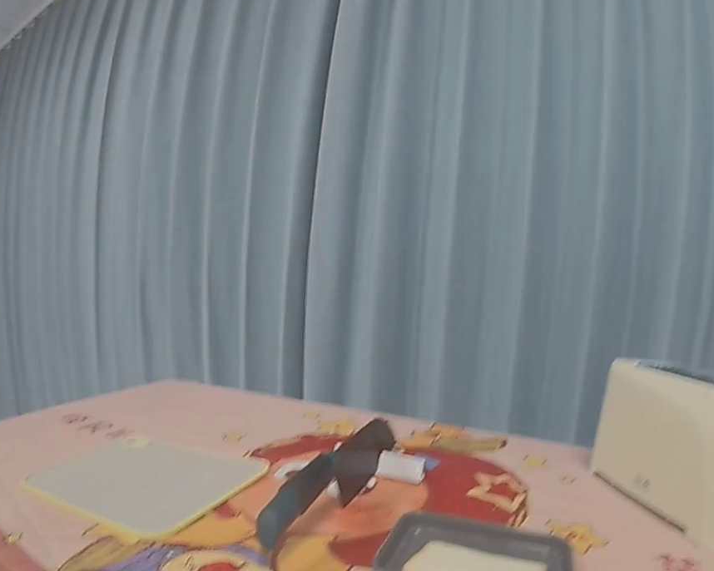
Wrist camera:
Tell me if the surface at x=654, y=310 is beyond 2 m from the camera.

no

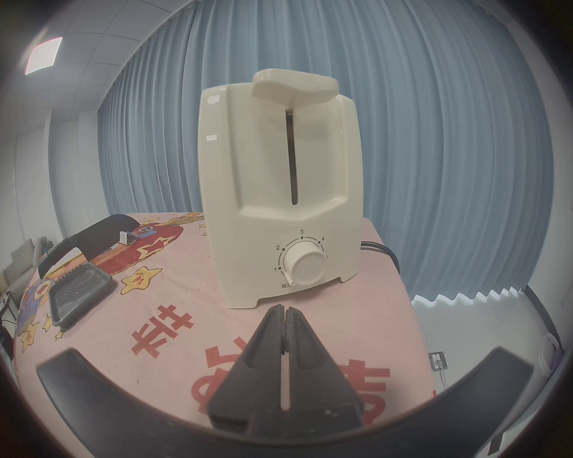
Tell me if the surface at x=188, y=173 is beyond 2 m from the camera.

no

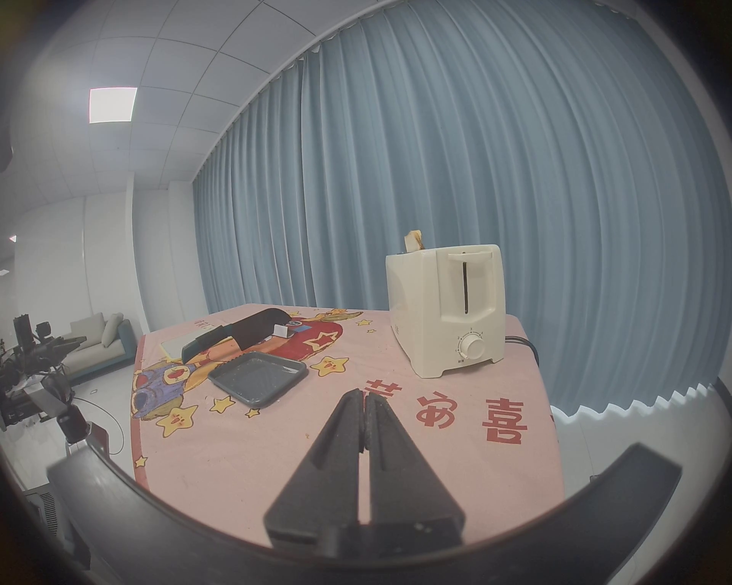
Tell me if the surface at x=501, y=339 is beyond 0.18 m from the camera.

yes

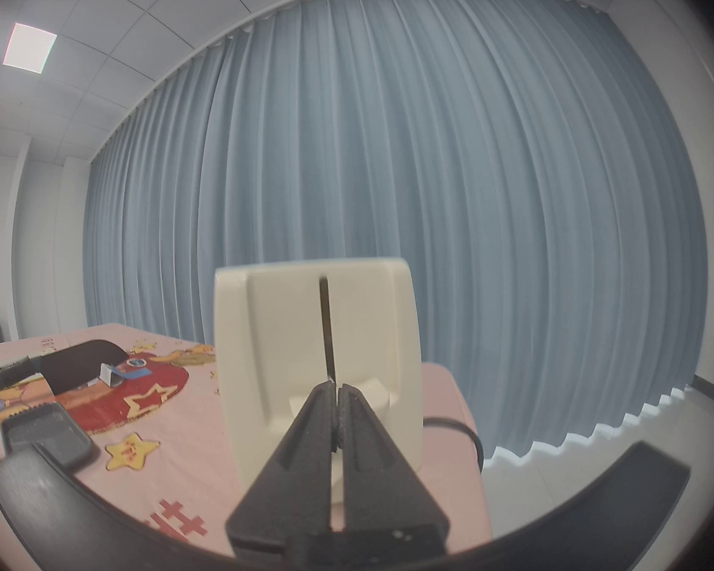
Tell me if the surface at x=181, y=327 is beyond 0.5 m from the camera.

yes

